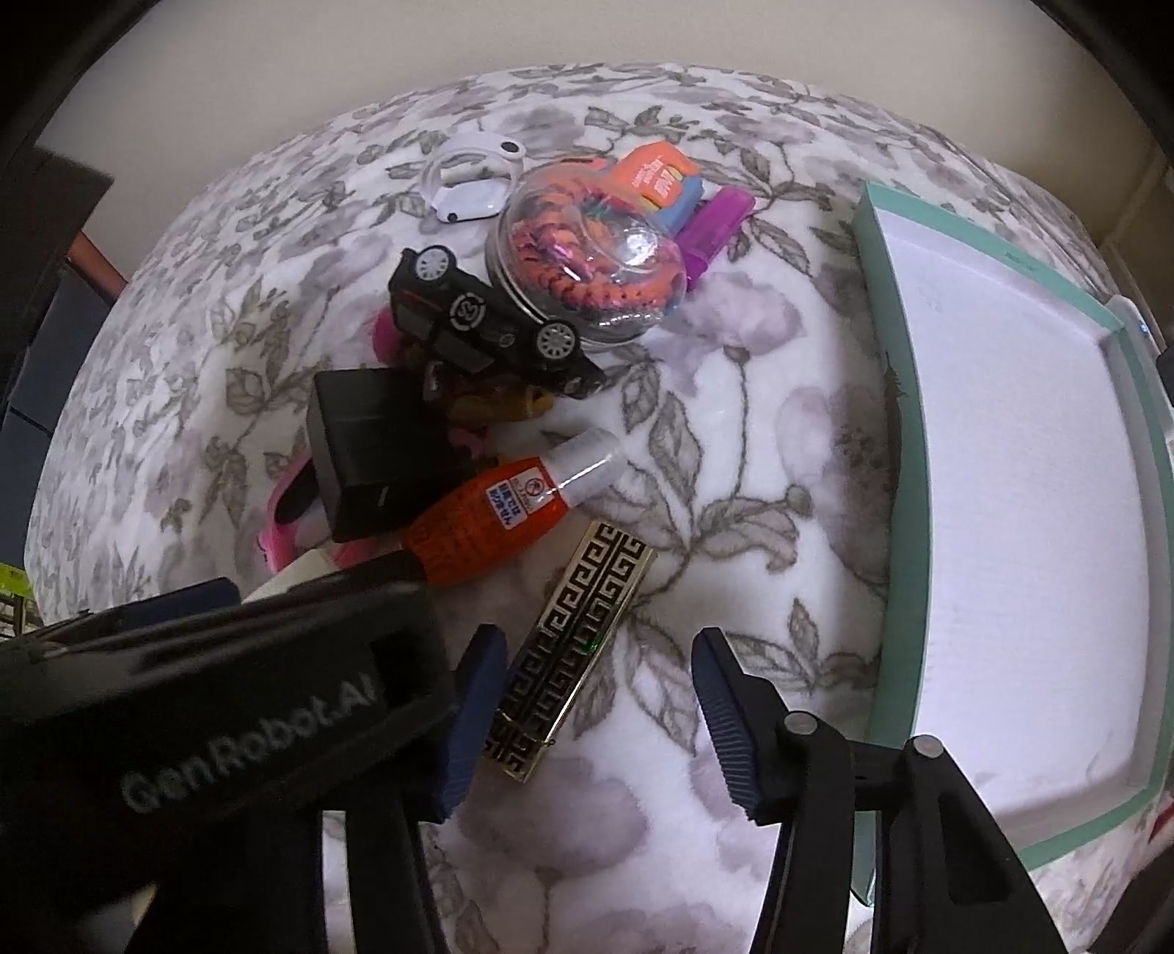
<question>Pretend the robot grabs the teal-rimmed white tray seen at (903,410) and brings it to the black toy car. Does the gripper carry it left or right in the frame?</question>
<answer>left</answer>
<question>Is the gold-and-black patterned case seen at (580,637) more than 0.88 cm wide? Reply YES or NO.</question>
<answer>YES</answer>
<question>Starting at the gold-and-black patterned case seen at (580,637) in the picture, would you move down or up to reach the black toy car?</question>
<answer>up</answer>
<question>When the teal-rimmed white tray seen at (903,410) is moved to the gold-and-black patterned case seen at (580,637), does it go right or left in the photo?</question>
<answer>left</answer>
